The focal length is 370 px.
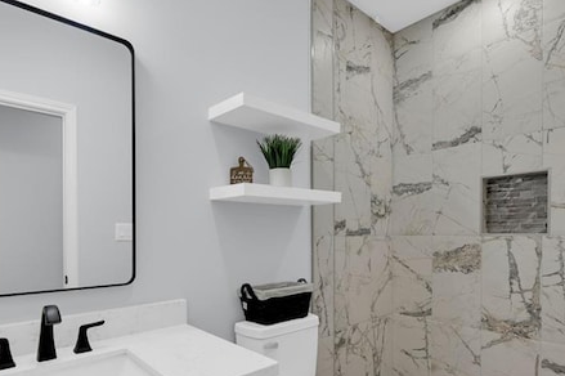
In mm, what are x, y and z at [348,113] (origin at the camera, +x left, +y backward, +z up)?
(-409, -2460, 462)

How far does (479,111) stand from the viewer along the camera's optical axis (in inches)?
96.4

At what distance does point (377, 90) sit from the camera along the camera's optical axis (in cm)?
274

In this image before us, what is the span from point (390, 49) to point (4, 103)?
2.56m

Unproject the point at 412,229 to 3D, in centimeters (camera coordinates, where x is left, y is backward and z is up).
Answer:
(-91, -267, -31)

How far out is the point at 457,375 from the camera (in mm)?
2371

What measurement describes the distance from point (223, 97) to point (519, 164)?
1.73m

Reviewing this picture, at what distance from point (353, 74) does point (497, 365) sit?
1995mm

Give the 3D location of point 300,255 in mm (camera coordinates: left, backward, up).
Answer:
(-94, -2023, -377)

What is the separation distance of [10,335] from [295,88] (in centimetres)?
171

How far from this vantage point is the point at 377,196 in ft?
8.74

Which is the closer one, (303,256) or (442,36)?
(303,256)

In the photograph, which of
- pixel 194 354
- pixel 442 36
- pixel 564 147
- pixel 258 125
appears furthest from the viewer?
pixel 442 36

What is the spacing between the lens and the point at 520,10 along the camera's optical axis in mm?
2353

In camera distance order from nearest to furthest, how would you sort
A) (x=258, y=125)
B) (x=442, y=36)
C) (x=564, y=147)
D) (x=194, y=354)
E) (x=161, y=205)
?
(x=194, y=354)
(x=161, y=205)
(x=258, y=125)
(x=564, y=147)
(x=442, y=36)

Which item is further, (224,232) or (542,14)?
(542,14)

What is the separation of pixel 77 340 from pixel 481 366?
229 cm

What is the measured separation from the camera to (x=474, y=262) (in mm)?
2375

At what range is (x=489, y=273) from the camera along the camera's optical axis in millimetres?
2305

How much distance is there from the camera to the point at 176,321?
143 centimetres

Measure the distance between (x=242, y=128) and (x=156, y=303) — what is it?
897mm

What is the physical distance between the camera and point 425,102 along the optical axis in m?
2.72

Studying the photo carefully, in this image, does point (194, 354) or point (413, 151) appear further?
point (413, 151)
